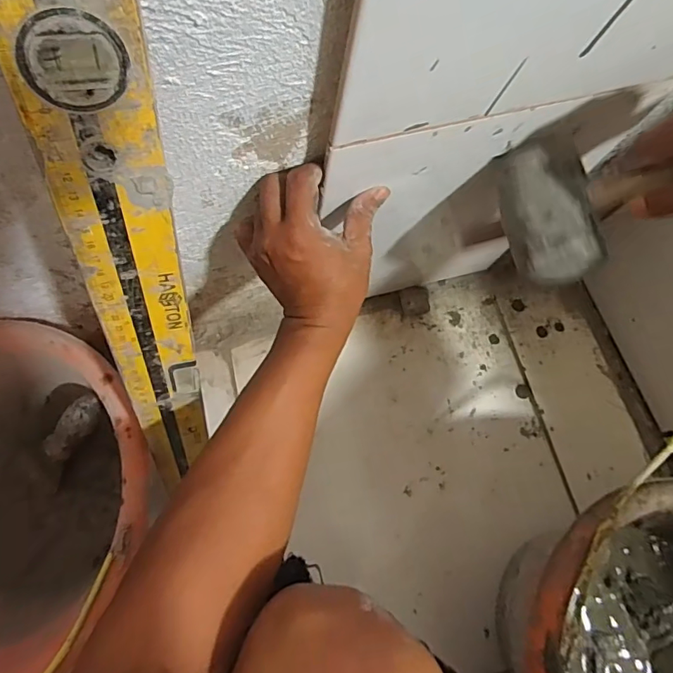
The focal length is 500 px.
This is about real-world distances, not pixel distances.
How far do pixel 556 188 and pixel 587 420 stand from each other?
40.3cm

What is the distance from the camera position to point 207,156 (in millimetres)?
296

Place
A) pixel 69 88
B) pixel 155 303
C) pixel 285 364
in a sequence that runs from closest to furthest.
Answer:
1. pixel 69 88
2. pixel 155 303
3. pixel 285 364

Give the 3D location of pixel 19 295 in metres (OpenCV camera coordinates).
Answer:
(-0.274, -0.035, 0.406)

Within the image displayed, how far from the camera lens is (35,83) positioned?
154 mm

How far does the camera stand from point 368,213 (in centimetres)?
36.4

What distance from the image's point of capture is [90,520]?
0.583 m

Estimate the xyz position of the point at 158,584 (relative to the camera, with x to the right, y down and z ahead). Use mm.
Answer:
(-90, 121, 260)

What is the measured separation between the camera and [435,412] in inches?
25.33

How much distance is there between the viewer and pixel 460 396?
65.2 cm

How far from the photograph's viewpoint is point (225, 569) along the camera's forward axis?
10.70 inches

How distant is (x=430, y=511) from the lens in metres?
0.620

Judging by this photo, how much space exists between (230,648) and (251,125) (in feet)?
0.903

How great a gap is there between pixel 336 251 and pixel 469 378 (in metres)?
0.375

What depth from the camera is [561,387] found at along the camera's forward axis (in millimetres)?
670

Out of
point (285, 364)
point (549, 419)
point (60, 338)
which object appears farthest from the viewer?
point (549, 419)

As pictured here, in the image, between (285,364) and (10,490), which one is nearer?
(285,364)

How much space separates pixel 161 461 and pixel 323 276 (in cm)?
21.1

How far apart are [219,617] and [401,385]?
1.344 ft

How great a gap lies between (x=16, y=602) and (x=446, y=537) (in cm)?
45.7

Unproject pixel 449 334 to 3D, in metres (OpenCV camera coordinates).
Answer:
(0.140, -0.007, 0.667)

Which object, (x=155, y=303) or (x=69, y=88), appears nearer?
(x=69, y=88)
